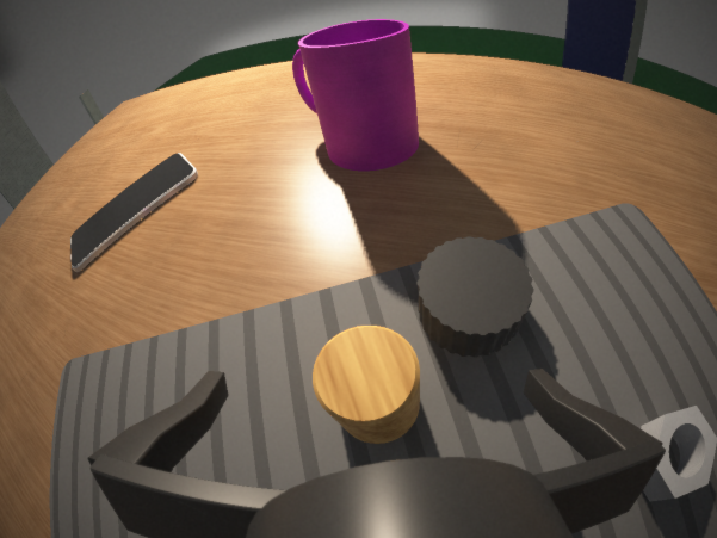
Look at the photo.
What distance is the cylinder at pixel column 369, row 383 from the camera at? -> 11.0 centimetres
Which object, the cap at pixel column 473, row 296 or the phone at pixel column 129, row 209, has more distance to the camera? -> The phone
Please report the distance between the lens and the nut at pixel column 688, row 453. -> 8.8 centimetres
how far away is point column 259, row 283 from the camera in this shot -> 20.3 centimetres
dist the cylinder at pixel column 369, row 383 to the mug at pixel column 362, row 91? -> 17.8 centimetres
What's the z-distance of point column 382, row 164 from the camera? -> 24.8 centimetres
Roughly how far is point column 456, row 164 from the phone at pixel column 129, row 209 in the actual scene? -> 30.0 centimetres
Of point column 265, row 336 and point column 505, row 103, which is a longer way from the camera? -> Point column 505, row 103
